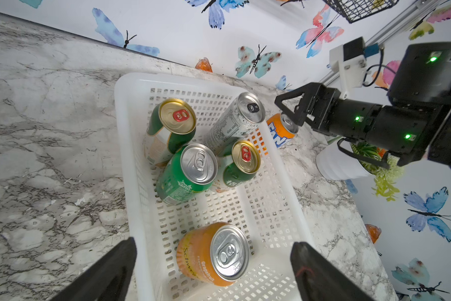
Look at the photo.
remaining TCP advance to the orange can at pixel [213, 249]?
approx. 6.0 centimeters
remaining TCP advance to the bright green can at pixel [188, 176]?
approx. 11.1 centimeters
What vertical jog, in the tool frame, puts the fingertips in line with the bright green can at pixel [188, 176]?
down 2.9 centimeters
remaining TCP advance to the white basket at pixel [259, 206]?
approx. 19.9 centimeters
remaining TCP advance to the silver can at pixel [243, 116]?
approx. 18.5 centimeters
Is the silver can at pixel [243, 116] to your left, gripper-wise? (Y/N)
N
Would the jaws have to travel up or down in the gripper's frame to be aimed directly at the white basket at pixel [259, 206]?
down
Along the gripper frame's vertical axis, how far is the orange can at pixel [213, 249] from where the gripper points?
down 8.6 centimeters
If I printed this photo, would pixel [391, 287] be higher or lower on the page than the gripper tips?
lower
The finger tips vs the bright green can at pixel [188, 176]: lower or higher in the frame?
lower
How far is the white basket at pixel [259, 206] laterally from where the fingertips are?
right 9.6 centimeters
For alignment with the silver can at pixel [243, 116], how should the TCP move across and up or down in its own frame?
right 4.5 centimeters, up 2.0 centimeters
